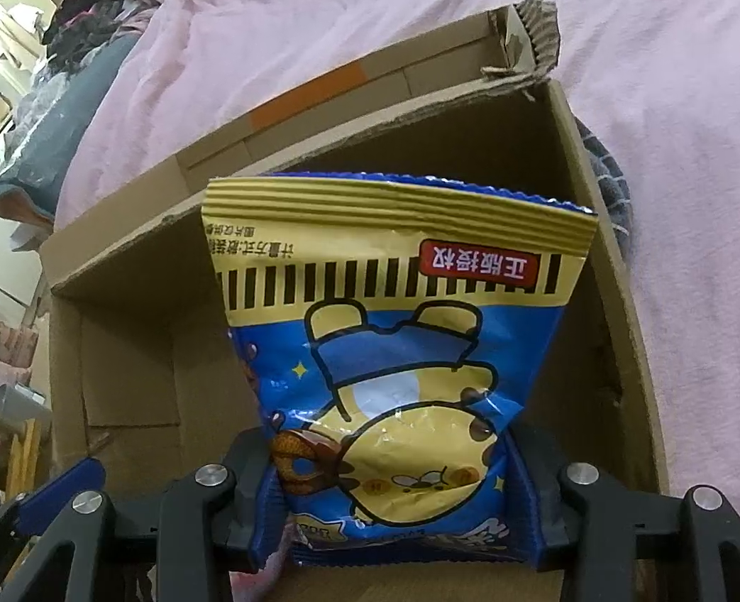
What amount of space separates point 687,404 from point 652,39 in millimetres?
293

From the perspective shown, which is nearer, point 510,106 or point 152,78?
point 510,106

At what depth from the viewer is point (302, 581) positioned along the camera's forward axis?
194mm

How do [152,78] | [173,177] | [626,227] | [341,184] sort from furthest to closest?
[152,78] > [173,177] > [626,227] > [341,184]

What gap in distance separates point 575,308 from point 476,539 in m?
0.136

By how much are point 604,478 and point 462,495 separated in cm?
3.0

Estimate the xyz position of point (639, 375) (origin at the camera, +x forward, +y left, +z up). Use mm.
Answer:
(94, -68, -20)

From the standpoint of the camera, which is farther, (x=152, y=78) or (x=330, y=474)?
(x=152, y=78)

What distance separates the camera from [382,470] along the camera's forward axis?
3.39 inches

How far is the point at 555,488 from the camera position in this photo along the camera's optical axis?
0.247ft

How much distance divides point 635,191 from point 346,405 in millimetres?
231

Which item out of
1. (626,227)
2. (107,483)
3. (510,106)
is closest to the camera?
(510,106)

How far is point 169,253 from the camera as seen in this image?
19.5 cm

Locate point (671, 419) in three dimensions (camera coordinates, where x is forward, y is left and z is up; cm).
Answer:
(16.7, -14.2, -5.9)

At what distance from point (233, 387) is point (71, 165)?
0.409 m

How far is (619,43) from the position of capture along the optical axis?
0.903 ft

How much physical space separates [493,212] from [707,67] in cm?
31.2

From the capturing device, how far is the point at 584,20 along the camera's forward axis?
306mm

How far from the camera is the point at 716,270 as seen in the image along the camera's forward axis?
17.9 cm

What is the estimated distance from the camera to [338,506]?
9.0 cm

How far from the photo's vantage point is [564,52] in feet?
0.999

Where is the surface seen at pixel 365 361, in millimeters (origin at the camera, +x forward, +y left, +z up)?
(87, 1, -12)
